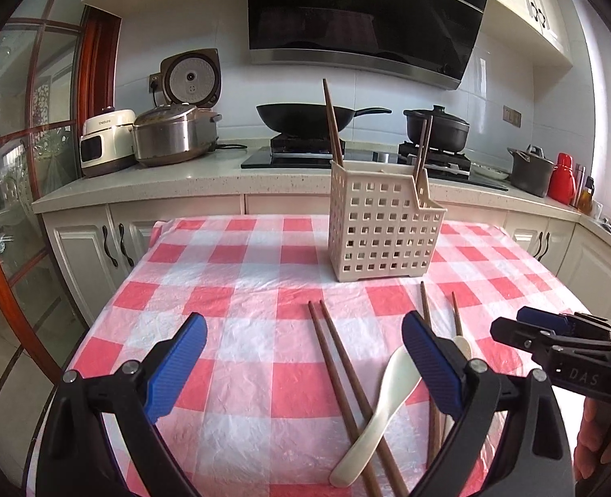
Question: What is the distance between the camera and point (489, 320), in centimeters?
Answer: Point (489, 320) sits about 25.6cm away.

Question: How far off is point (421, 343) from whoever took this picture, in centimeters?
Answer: It's about 9.1cm away.

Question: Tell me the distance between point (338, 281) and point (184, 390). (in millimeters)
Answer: It comes to 233mm.

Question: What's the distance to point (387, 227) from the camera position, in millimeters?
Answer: About 303mm from the camera.

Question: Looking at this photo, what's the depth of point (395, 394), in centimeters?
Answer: It's 17.9cm away.

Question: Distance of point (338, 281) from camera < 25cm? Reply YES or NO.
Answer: NO.

